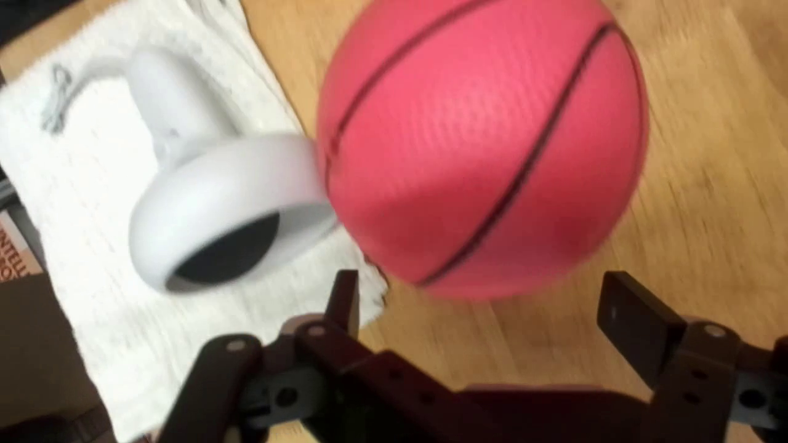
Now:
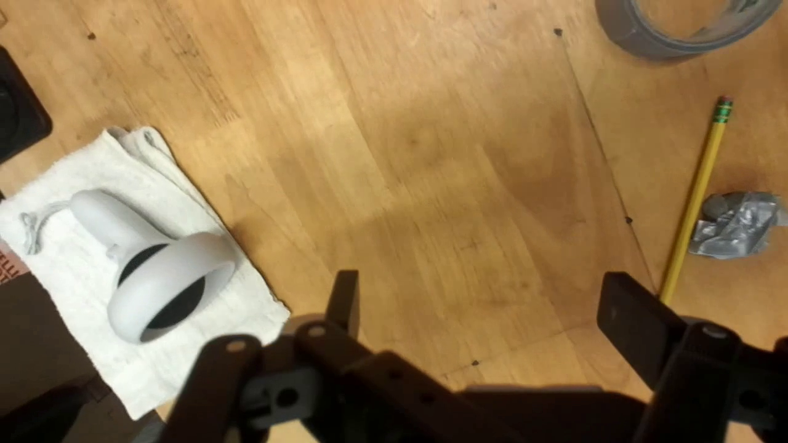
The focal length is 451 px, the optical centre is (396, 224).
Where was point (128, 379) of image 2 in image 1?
[125, 377]
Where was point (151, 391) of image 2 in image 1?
[154, 397]
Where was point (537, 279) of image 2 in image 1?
out of view
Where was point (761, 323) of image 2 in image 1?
out of view
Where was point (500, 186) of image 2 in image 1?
[761, 81]
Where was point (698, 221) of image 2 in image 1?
out of view
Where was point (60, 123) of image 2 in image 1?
out of view
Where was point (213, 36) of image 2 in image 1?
out of view
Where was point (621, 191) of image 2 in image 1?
out of view
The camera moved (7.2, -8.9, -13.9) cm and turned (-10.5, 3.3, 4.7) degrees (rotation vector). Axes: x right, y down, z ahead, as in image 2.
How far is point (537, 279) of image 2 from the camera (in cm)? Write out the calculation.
Same point in image 1: out of view, so can't triangulate
Depth ≈ 35.9 cm
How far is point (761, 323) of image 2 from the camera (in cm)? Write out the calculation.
Same point in image 1: out of view, so can't triangulate
Depth ≈ 35.0 cm
